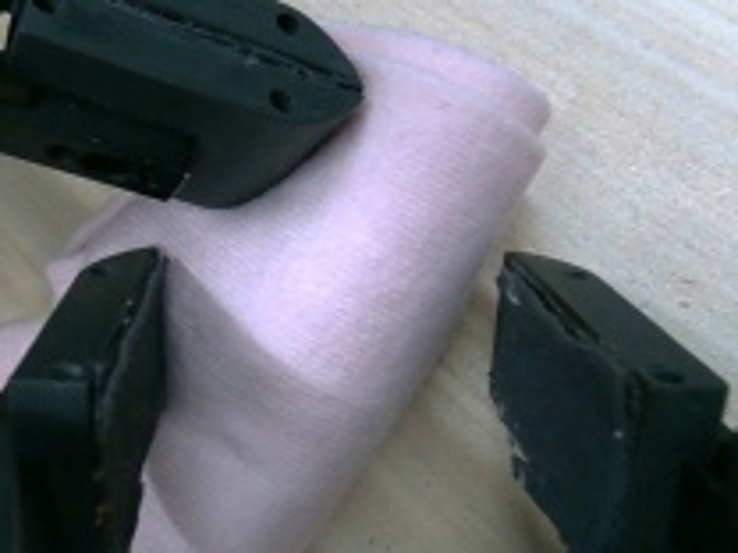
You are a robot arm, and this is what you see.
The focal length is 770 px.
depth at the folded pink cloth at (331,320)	3.7 in.
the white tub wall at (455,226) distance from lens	Not found.
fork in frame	No.
